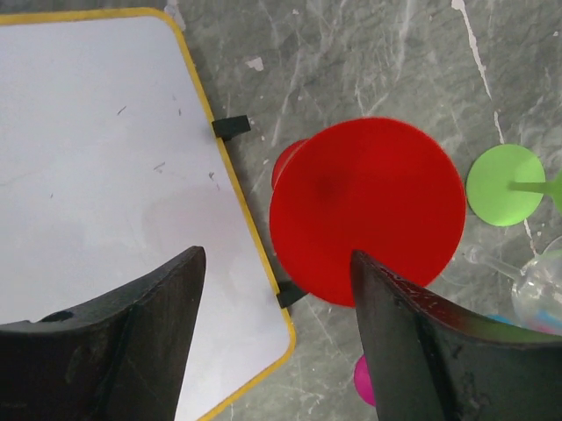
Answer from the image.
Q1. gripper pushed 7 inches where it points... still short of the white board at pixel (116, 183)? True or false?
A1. false

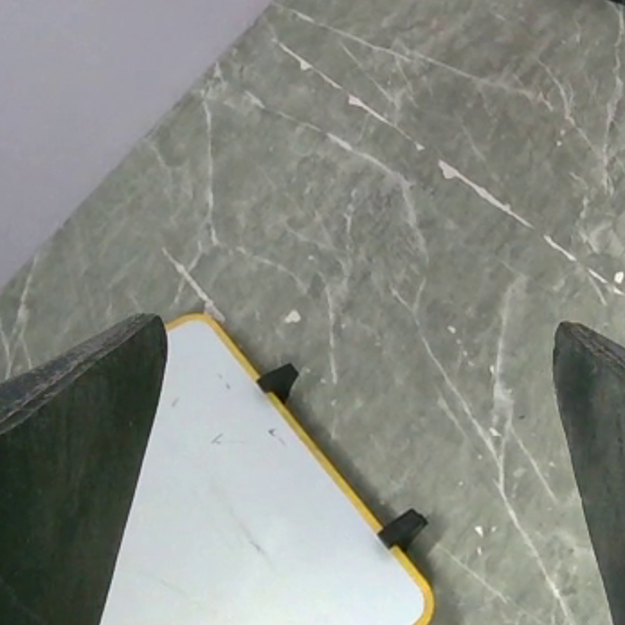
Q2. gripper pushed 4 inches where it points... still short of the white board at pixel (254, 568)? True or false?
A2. false

